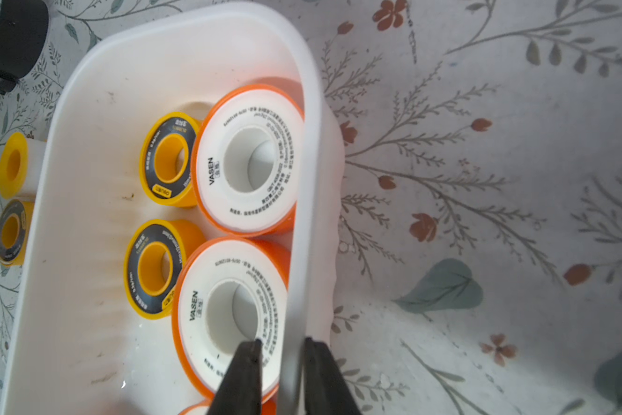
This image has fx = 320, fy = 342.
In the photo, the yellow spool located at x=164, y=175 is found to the left of the gripper.
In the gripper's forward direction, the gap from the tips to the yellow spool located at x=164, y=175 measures 11 centimeters.
